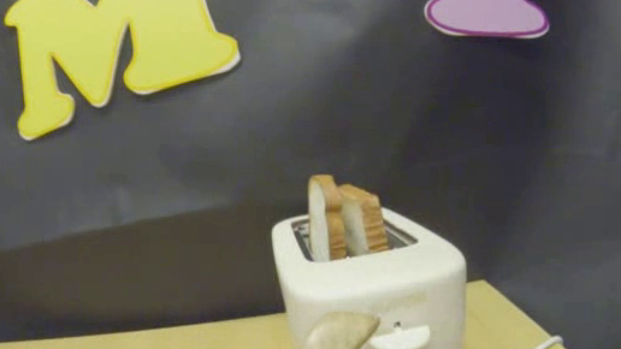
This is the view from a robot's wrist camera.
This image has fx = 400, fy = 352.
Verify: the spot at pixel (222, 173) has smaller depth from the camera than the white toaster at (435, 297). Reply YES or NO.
NO

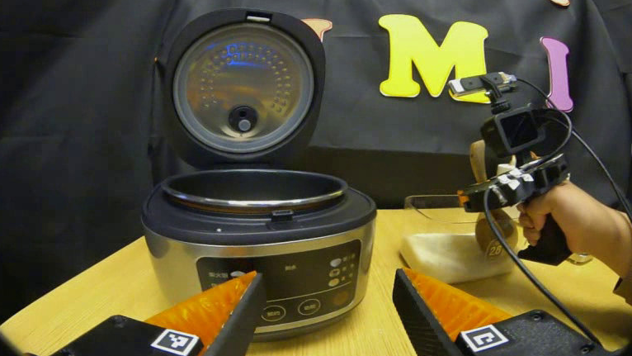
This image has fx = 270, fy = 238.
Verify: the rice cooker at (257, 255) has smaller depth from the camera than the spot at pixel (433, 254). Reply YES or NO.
YES

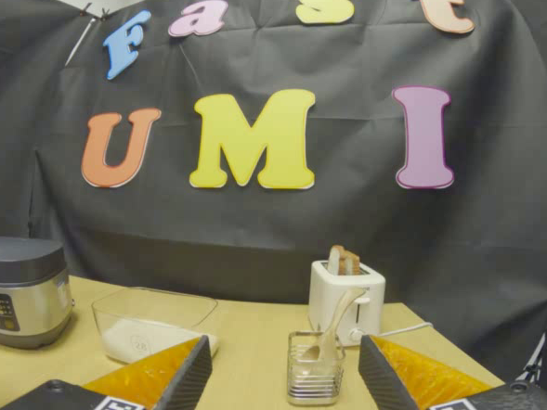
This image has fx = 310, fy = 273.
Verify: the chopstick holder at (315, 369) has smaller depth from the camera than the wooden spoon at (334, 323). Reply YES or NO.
YES

